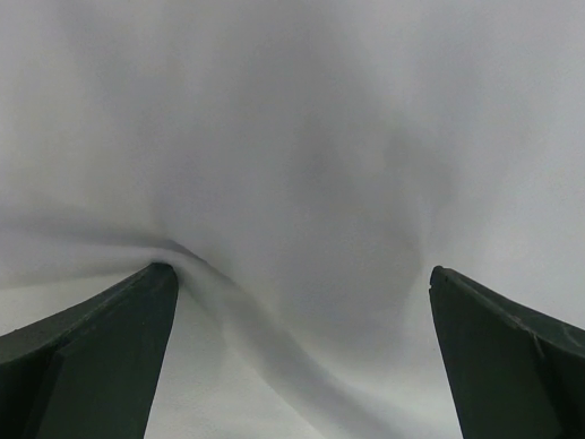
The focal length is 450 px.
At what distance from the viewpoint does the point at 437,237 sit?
0.523 feet

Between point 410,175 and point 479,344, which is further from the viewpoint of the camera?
point 410,175

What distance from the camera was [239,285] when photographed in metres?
0.16

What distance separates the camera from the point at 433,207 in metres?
0.16

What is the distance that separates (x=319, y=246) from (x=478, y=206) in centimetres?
5.9

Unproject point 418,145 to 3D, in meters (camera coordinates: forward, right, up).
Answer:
(0.152, 0.043, 0.026)

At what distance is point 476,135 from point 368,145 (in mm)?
39

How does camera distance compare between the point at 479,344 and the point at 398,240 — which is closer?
the point at 479,344

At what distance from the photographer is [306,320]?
0.532 feet

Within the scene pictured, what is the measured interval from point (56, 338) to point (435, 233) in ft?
0.40

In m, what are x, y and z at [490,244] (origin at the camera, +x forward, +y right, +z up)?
(0.162, 0.074, -0.009)

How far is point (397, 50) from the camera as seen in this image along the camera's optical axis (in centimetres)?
14.5

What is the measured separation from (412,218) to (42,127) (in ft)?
0.41

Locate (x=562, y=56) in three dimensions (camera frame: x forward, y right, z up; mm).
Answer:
(149, 94, 57)

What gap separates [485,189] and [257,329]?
9.7 centimetres

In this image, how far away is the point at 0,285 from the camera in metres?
0.15

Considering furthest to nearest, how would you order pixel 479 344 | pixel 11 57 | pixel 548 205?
pixel 548 205 → pixel 11 57 → pixel 479 344

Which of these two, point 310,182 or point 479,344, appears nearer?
point 479,344

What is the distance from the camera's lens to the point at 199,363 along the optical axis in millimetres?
162

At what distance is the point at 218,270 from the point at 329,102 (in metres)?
0.07

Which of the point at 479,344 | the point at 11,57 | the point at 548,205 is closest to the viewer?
the point at 479,344

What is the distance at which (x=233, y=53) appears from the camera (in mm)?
141

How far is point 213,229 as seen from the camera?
0.15 m
